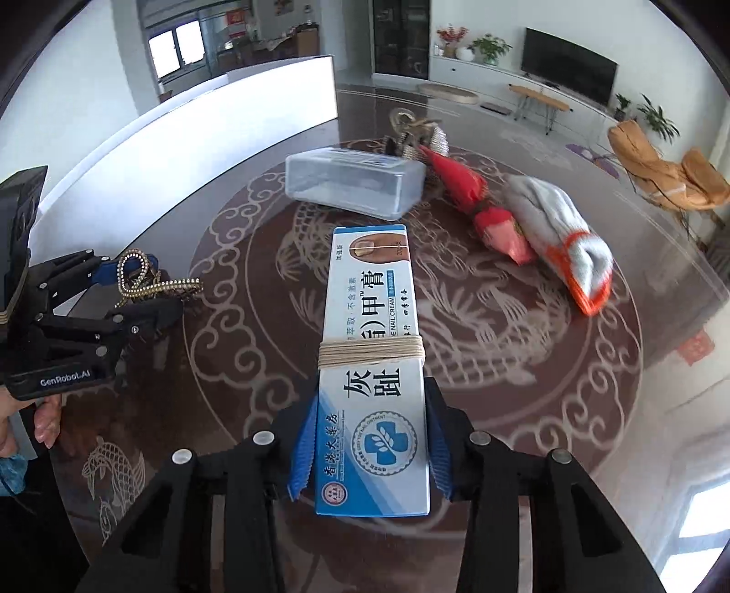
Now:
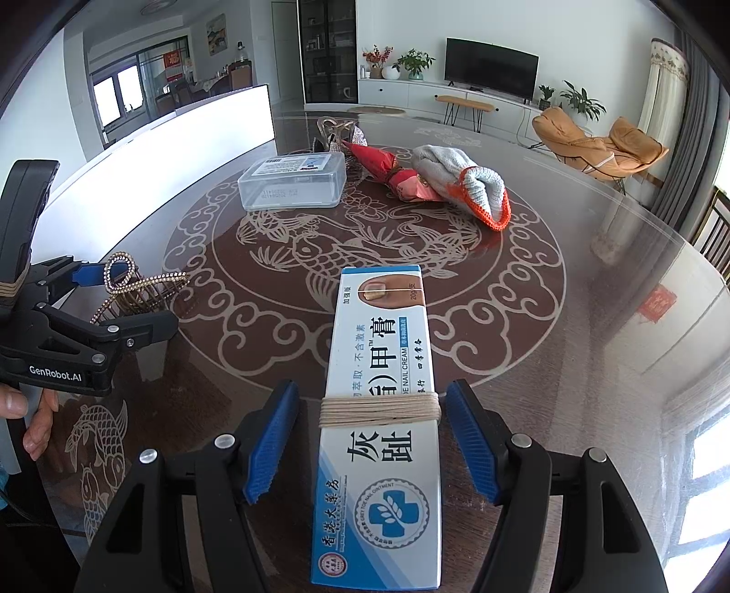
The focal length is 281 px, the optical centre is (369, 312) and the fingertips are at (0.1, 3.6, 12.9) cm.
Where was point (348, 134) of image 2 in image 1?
[426, 135]
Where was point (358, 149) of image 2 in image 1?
[441, 164]
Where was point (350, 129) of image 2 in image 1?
[430, 131]
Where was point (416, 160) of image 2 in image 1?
[510, 194]
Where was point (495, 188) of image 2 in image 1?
[601, 265]
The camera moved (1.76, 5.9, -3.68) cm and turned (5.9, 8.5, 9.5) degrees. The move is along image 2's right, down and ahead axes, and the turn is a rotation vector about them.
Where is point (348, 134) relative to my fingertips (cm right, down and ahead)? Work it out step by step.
In image 1: (426, 135)
Lens distortion: too large to triangulate
Estimated depth ≈ 25.3 cm
Right of the camera ≈ -2.2 cm
Down from the camera ≈ -18.9 cm
From the fingertips = (right, down, depth) − fingertips = (-2.2, -18.9, 25.3) − (0.1, 3.6, 12.9) = (-2.3, -22.5, 12.4) cm
Would closing now pinch that exact spot? no
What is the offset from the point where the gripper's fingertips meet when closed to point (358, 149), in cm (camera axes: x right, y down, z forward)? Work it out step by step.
In image 1: (441, 164)
Lens distortion: too large to triangulate
Estimated depth ≈ 23.3 cm
Right of the camera ≈ -1.0 cm
Down from the camera ≈ -15.4 cm
From the fingertips = (right, down, depth) − fingertips = (-1.0, -15.4, 23.3) − (0.1, 3.6, 12.9) = (-1.1, -19.0, 10.4) cm
Would closing now pinch that exact spot? no
